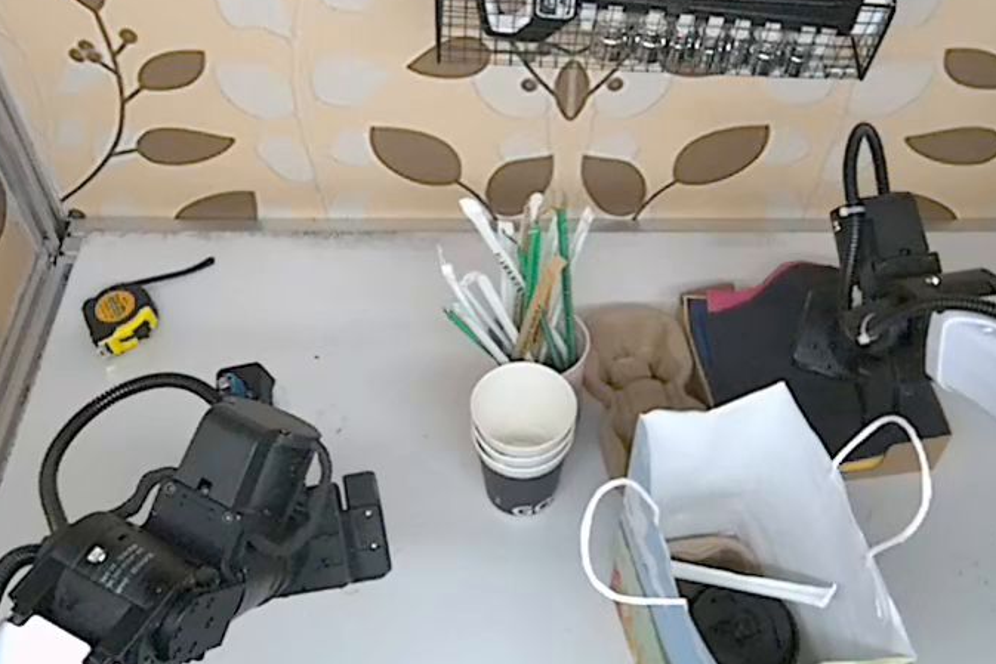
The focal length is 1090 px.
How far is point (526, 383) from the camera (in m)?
0.917
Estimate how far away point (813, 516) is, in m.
0.757
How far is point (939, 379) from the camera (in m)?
0.710
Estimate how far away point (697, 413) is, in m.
0.750
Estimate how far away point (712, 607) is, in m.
0.797
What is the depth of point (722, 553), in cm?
90.7
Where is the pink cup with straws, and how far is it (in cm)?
(533, 314), 93.1 cm
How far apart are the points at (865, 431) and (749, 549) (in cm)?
23.0
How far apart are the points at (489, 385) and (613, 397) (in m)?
0.151
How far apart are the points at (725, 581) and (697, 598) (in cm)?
2.5
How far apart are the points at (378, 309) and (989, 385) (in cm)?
46.2
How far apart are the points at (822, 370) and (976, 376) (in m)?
0.237
